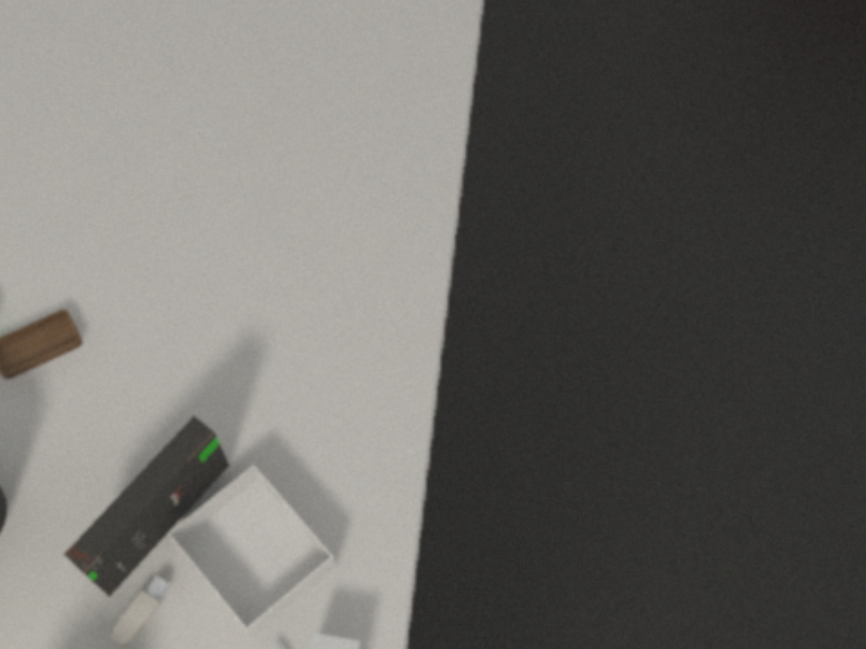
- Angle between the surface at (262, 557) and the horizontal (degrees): 0
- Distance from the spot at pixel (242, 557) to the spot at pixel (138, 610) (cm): 8.8
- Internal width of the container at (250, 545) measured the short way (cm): 8.1
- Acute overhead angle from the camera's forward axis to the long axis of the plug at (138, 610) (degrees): 31
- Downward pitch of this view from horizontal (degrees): 65
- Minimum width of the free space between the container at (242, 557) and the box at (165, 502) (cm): 1.0
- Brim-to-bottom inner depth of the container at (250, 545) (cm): 3.0
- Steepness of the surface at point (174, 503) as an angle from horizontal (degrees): 90
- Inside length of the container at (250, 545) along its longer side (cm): 9.5
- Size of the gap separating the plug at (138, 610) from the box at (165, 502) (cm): 1.9
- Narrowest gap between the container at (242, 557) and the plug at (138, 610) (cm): 2.2
